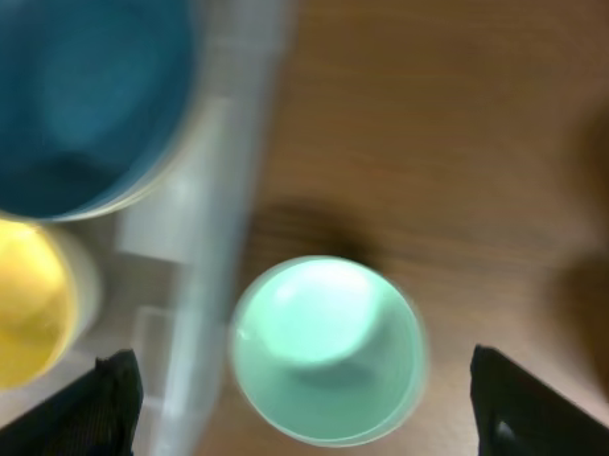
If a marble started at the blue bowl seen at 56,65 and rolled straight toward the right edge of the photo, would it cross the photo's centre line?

yes

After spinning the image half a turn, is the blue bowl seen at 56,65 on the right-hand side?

yes

